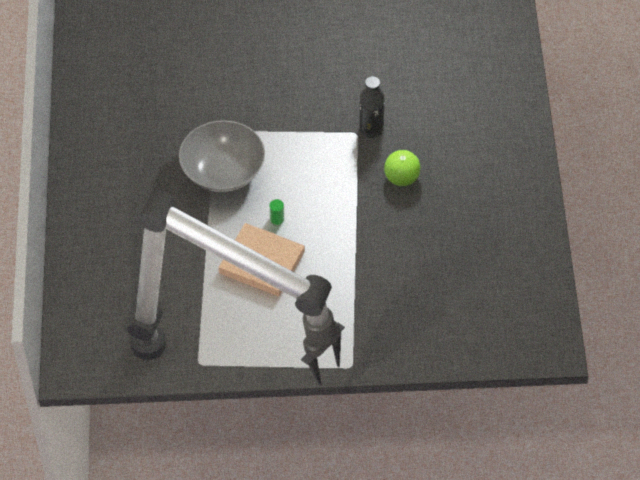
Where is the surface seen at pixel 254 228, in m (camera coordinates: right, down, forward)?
(-0.138, -0.024, 4.223)

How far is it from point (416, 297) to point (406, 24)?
2.453 feet

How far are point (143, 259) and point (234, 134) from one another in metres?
0.648

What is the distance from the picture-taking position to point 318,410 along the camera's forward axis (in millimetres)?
5073

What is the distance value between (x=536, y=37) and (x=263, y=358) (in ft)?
3.438

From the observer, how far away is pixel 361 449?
16.430 feet

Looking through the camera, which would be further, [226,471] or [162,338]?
[226,471]

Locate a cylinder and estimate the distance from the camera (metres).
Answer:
(277, 211), 4.219 metres

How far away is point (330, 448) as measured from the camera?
16.437ft

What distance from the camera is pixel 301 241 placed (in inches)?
166.64

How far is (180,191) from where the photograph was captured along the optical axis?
4311 millimetres

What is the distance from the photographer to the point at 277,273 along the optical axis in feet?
12.078

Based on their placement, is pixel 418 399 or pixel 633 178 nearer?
pixel 418 399

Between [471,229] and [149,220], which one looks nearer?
[149,220]

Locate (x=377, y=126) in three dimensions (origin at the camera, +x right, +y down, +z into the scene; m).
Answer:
(0.125, -0.247, 4.363)

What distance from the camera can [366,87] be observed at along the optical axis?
4280 millimetres

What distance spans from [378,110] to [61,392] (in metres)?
0.920

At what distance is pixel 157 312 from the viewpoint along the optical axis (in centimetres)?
400.1
